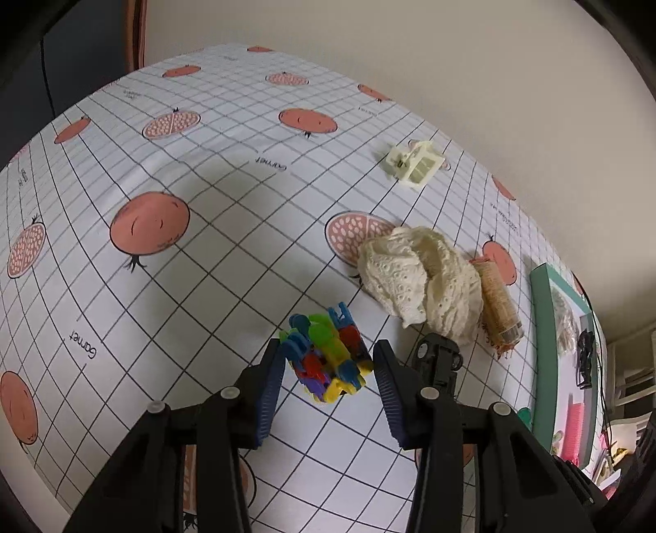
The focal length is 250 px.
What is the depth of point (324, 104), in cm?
28.5
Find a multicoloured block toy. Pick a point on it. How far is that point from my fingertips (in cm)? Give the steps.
Where the fingertips would meet: at (326, 348), depth: about 13.1 cm
Multicoloured block toy: at (326, 352), depth: about 10.2 cm
Forward = object depth - fingertip depth = 10.2 - 13.1 = -2.9 cm
Right of the fingertips: about 0.0 cm
Down from the fingertips: about -0.6 cm
Straight-line distance = sqrt(forward^2 + right^2 + down^2) = sqrt((-2.9)^2 + 0.0^2 + (-0.6)^2) = 3.0 cm
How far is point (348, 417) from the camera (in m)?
0.140
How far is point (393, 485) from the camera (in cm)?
12.5
